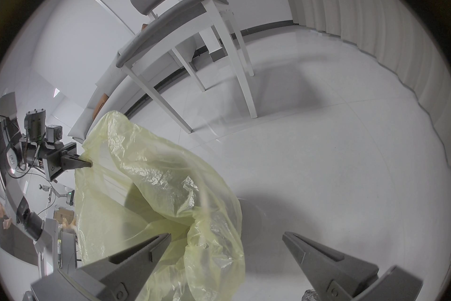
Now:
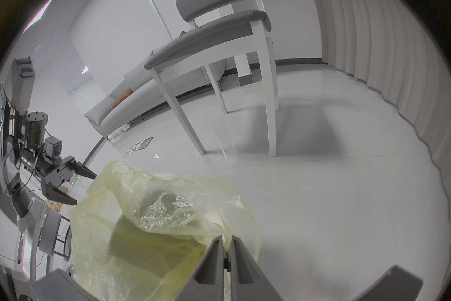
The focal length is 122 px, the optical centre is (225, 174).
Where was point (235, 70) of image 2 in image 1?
[206, 48]
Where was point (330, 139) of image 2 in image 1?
[308, 93]
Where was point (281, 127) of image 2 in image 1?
[259, 91]
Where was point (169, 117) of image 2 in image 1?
[152, 109]
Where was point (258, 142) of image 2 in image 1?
[239, 109]
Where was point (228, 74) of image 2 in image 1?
[200, 54]
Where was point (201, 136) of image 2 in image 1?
[185, 117]
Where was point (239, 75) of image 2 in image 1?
[210, 51]
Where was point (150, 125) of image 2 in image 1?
[135, 122]
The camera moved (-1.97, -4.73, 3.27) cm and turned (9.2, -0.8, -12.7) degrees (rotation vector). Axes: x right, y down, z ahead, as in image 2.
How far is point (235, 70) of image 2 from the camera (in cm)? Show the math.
Match in image 1: (206, 48)
Lens distortion: too large to triangulate
Depth ≈ 143.7 cm
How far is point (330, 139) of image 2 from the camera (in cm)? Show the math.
Match in image 1: (308, 93)
Lens distortion: too large to triangulate
Depth ≈ 40.3 cm
